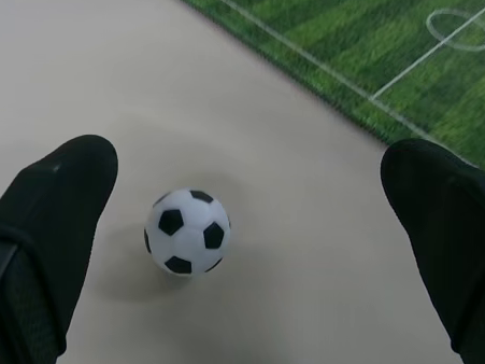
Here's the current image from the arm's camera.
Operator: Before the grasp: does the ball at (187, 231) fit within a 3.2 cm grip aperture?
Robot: Yes.
